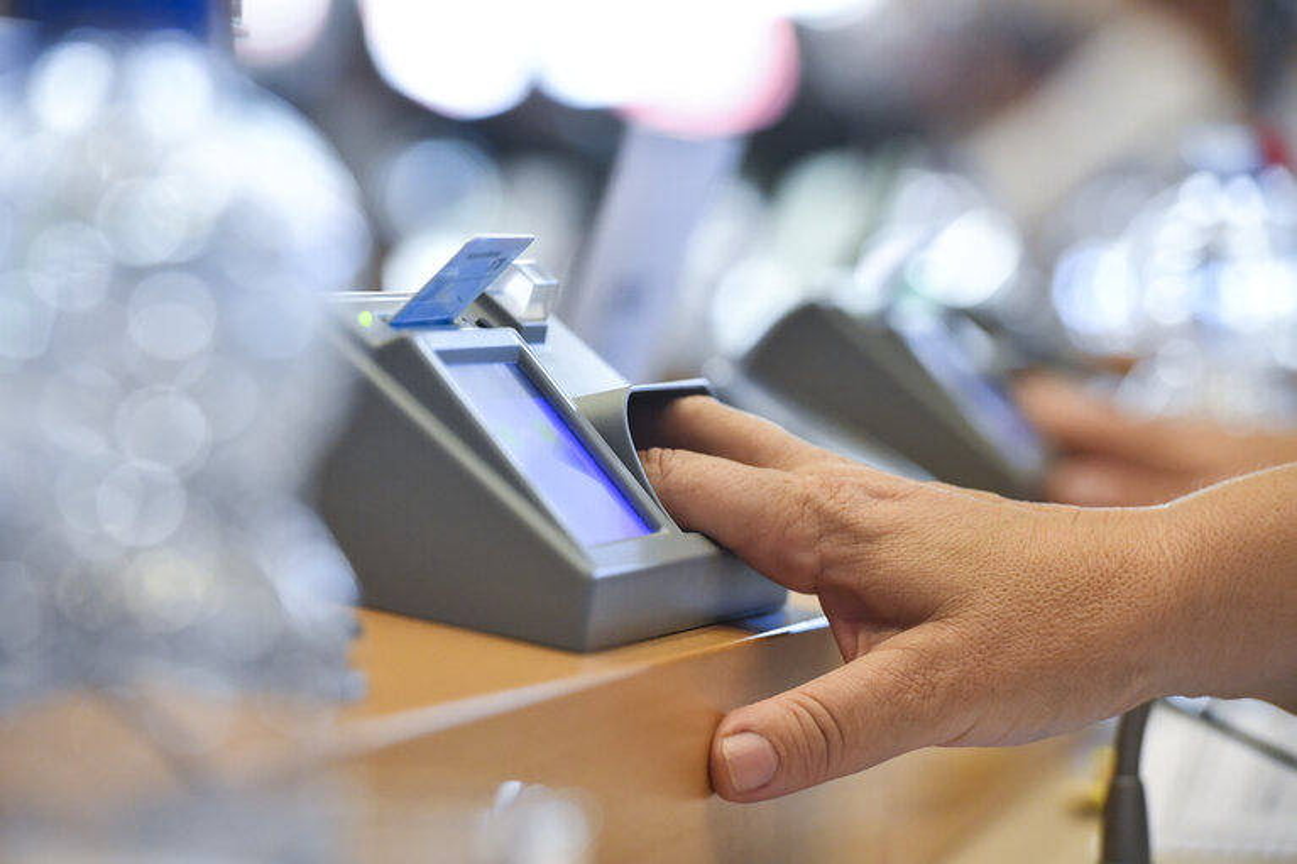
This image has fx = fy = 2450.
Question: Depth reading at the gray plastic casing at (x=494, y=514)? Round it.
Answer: Depth: 68 centimeters.

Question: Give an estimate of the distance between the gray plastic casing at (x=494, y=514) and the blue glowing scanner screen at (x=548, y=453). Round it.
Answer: roughly 4 centimeters

